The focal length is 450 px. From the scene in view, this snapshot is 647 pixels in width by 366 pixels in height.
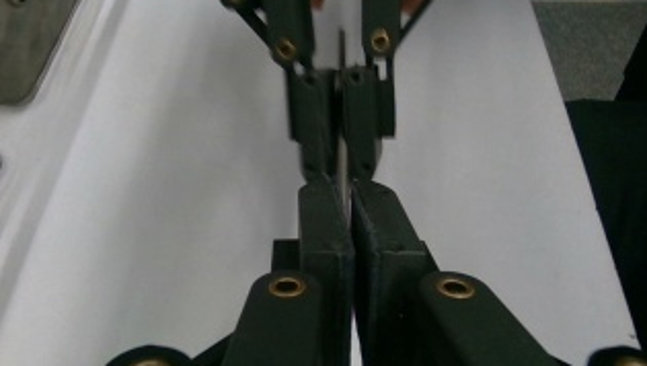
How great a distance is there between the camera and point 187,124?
21.5 centimetres

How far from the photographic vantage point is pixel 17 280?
17.7 cm

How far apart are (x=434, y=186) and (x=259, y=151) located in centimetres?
8.0

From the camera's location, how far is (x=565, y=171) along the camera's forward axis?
0.197 meters

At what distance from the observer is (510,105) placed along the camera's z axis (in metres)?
0.215

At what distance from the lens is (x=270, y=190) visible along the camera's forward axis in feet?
0.642

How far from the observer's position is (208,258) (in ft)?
0.593

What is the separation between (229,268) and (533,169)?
137mm

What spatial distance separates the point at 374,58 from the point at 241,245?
94 mm

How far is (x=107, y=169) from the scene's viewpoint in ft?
0.667

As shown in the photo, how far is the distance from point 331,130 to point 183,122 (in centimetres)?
10.9

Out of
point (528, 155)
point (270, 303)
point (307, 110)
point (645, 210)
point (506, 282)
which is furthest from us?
point (645, 210)

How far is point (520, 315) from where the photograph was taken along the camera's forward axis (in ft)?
0.551

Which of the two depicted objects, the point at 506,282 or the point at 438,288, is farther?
the point at 506,282

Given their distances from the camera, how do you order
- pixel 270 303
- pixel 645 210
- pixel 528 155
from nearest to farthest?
pixel 270 303
pixel 528 155
pixel 645 210

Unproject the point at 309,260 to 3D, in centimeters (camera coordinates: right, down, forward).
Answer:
(-0.3, 1.3, 7.7)

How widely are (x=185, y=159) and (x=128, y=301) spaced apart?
0.221 feet

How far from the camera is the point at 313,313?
65 millimetres

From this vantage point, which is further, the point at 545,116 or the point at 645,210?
the point at 645,210

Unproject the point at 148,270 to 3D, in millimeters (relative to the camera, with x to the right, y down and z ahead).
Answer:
(-71, 36, 179)

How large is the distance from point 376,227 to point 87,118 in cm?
19.1

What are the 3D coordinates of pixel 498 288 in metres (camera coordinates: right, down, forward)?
(0.067, 0.041, 0.173)

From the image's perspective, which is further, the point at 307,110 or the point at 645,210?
the point at 645,210
